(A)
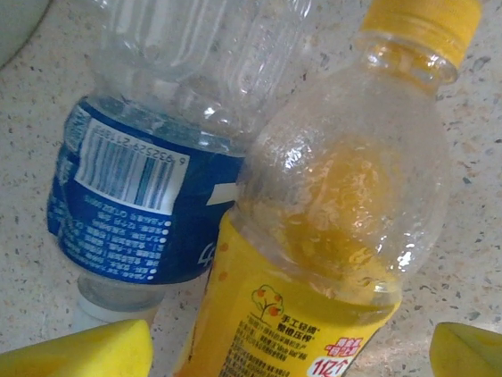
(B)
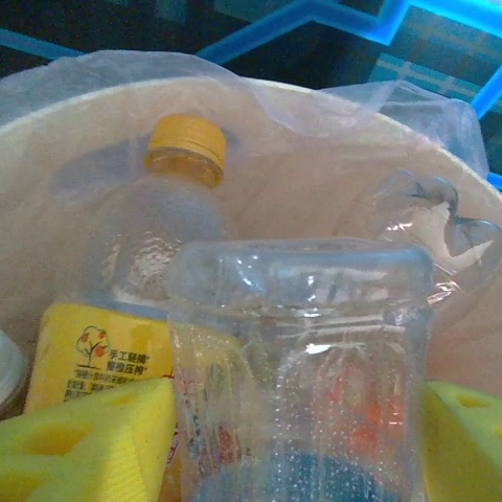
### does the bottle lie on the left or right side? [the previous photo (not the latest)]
Left

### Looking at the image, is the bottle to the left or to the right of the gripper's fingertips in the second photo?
Left

